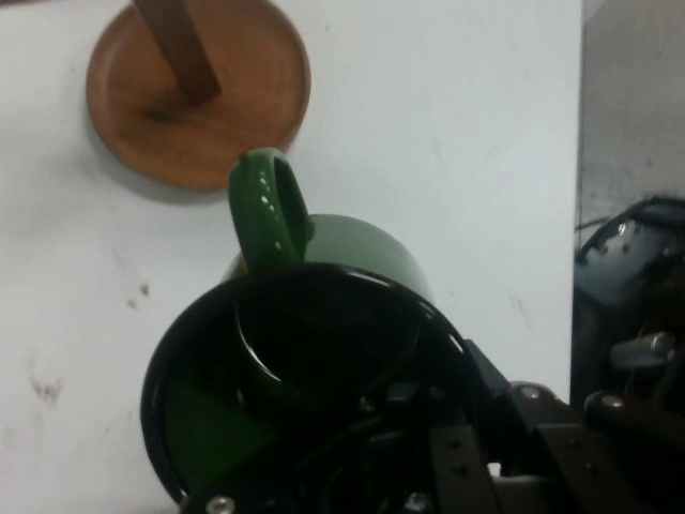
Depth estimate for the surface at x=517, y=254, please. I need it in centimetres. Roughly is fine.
The depth is 42 cm.
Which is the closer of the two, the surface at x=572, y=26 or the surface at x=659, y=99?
The surface at x=572, y=26 is closer to the camera.
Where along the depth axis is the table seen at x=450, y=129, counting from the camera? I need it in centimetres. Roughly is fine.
I'd estimate 44 cm.
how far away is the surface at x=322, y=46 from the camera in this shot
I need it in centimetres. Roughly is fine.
45 cm, roughly.
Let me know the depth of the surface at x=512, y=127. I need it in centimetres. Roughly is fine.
Estimated at 44 cm.
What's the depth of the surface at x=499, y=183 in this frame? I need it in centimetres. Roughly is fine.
The depth is 43 cm.
